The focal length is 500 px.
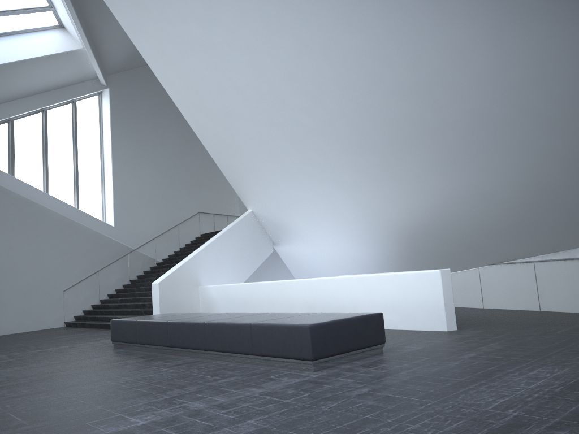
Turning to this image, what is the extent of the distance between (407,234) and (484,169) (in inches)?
158

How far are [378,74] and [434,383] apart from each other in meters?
6.23

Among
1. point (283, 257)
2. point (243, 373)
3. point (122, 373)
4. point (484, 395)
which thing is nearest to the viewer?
point (484, 395)

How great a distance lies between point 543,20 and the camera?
6879 mm

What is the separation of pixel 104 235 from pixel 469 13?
1641cm

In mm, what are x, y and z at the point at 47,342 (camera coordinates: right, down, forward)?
(-5956, 3100, 12355)

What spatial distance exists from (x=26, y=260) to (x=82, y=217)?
2769mm

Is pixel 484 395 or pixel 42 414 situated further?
pixel 42 414

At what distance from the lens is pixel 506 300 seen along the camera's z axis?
12.1 m

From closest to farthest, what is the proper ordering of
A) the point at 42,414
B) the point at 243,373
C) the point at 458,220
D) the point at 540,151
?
the point at 42,414
the point at 243,373
the point at 540,151
the point at 458,220

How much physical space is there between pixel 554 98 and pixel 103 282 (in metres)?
17.0

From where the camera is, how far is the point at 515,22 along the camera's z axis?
7133mm

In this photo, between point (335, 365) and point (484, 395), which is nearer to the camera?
point (484, 395)

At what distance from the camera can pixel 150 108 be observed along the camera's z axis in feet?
75.1

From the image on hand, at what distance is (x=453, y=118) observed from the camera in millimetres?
9271

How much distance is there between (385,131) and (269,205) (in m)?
7.36

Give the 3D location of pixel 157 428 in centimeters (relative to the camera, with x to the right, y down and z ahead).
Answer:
(-109, 176, 416)

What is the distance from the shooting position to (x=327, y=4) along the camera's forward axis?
8780 millimetres

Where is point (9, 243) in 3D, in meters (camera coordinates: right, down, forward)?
(-9.27, 0.89, 16.60)

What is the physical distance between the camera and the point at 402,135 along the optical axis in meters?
10.5

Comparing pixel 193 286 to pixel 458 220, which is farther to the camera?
pixel 193 286

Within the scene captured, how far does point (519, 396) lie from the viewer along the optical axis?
428cm

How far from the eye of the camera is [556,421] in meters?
3.57
